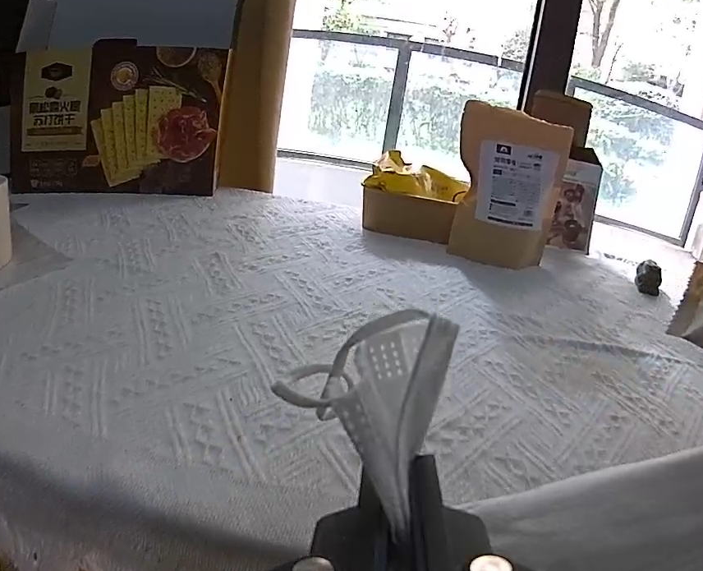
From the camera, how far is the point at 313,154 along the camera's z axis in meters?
2.478

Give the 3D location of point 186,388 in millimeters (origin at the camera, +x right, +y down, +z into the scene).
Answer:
(-102, 61, 295)

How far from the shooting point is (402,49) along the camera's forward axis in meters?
2.168

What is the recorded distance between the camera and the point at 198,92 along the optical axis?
2.105ft

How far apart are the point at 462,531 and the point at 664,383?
1.214ft

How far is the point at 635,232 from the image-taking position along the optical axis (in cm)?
223.5

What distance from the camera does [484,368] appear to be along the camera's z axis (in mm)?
358

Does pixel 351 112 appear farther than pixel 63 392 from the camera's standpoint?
Yes

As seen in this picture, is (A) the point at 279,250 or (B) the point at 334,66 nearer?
(A) the point at 279,250

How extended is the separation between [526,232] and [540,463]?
0.362 meters

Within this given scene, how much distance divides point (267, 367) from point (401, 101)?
2.157m

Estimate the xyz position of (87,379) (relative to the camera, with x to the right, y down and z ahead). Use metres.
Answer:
(-0.169, 0.055, 0.286)

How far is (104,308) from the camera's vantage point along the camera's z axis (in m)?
0.370

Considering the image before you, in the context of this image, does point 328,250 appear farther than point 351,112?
No

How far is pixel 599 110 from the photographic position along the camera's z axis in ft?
6.864

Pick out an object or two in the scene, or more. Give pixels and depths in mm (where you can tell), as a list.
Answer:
- yellow tray (408, 207): 622 mm
- crumpled white face mask (396, 388)
- kraft pouch (511, 191): 556 mm
- cracker box (125, 117): 631 mm

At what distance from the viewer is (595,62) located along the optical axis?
2043 millimetres

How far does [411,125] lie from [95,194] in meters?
1.865
